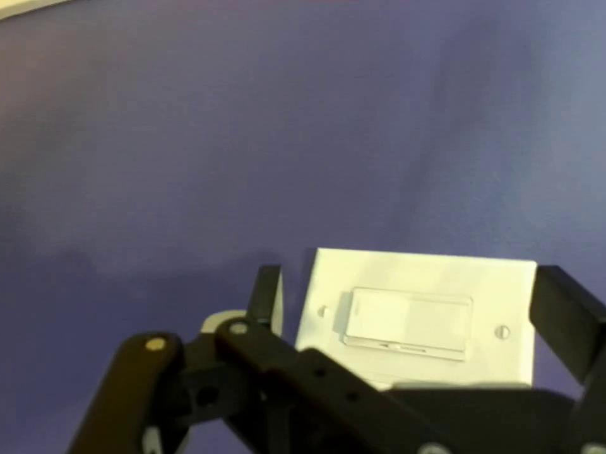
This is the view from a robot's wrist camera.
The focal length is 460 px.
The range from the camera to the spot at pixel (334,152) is 317mm.
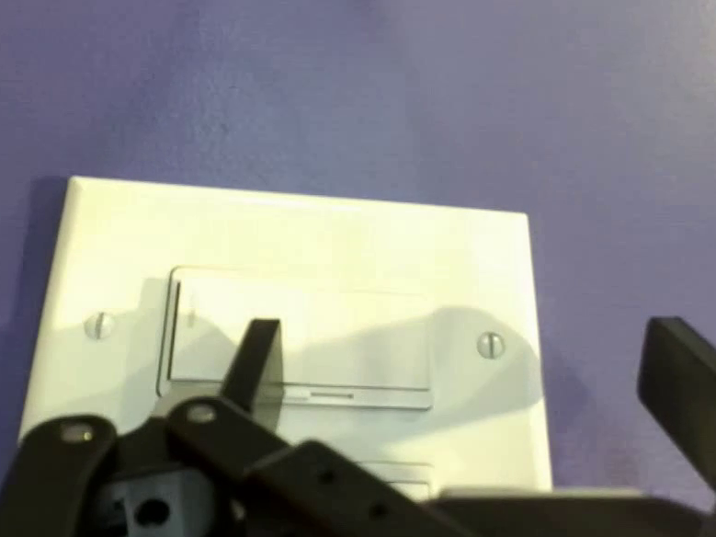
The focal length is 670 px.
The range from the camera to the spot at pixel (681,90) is 219mm.
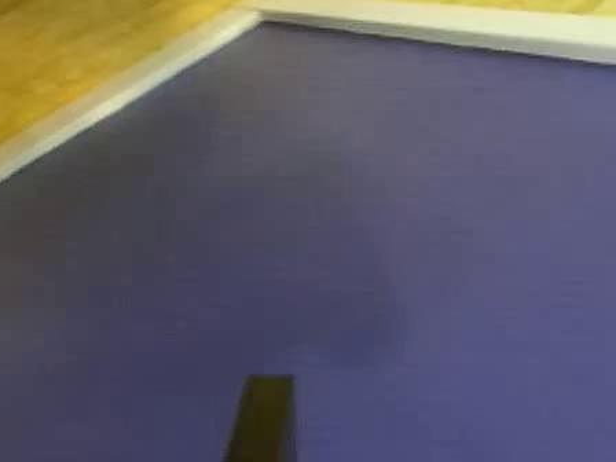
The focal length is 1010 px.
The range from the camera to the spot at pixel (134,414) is 594mm.
